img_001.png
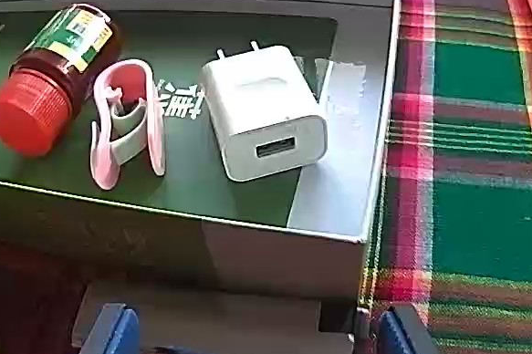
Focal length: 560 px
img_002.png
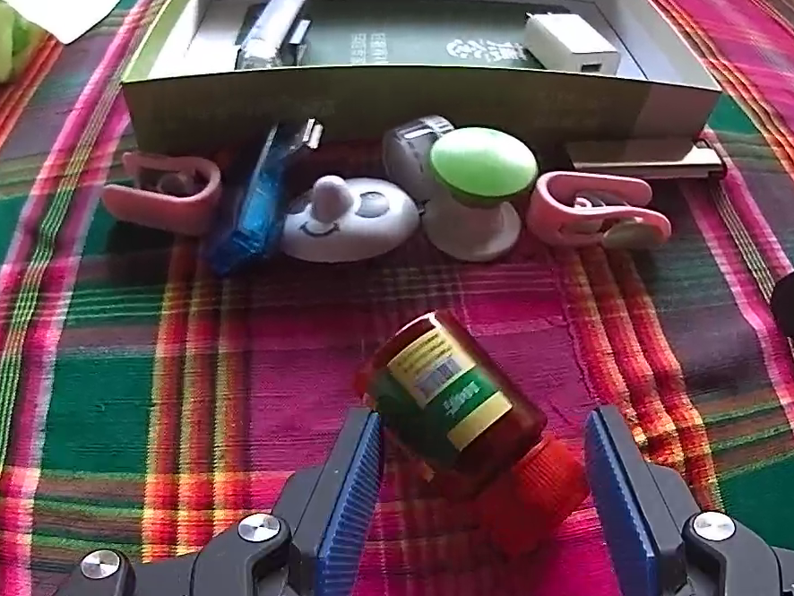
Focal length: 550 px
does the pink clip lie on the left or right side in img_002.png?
Right
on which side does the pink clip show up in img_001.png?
Left
